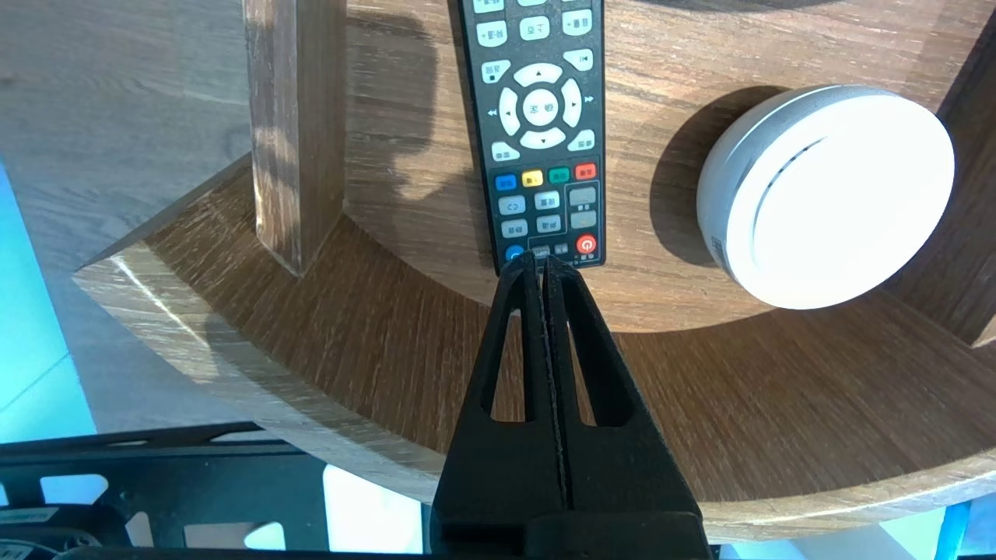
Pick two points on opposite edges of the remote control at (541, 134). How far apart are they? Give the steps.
Actual span ~ 4.8 cm
Edge pixels: (477, 136), (604, 134)
Apparent span = sqrt((604 - 477)**2 + (136 - 134)**2) = 127 px
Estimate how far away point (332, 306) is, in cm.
16.7
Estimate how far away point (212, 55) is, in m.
0.62
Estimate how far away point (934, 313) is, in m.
0.21
